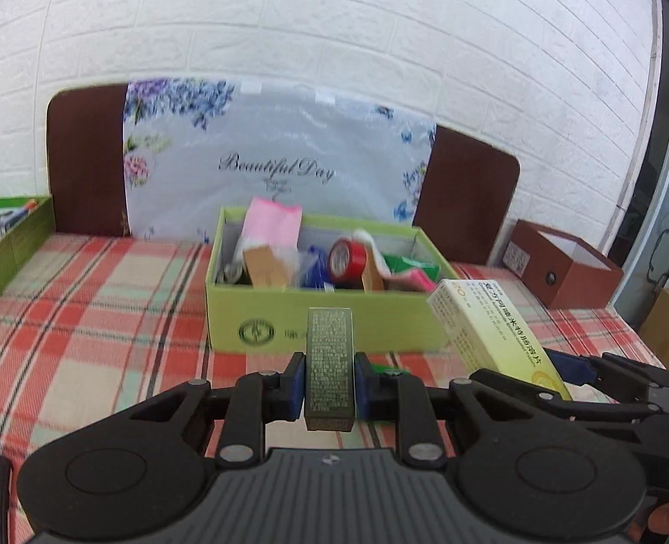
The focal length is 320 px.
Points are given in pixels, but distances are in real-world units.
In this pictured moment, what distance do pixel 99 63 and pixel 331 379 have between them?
0.561 m

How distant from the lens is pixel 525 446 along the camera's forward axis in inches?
2.12

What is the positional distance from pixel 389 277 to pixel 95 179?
0.480 metres

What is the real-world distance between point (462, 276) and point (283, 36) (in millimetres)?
504

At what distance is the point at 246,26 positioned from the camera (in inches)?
14.07

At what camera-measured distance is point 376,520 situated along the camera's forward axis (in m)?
0.041

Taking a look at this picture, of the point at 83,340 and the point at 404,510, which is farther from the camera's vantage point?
the point at 83,340

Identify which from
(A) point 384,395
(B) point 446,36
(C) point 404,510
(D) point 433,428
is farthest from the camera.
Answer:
(B) point 446,36

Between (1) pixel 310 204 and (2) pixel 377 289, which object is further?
(1) pixel 310 204

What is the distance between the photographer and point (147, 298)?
349 mm

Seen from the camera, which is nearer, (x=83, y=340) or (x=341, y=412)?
(x=341, y=412)

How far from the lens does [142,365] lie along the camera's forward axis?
27.1 centimetres

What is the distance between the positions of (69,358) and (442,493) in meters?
0.360

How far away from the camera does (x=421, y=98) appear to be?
465mm

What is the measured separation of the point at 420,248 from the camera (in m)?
0.456

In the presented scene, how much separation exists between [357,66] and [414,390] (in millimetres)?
486

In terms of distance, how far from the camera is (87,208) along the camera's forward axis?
1.384ft

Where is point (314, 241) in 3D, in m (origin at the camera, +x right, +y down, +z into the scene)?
(-0.027, -0.042, 0.437)

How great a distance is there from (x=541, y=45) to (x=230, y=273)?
2.309ft

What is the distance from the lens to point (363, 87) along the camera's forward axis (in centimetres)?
44.3

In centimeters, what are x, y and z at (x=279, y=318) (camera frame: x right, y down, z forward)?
(-5.3, 4.4, 29.9)

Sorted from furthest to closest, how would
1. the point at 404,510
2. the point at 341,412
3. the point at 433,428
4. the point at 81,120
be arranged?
the point at 81,120
the point at 341,412
the point at 433,428
the point at 404,510

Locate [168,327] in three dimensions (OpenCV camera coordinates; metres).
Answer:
(-0.187, 0.061, 0.323)
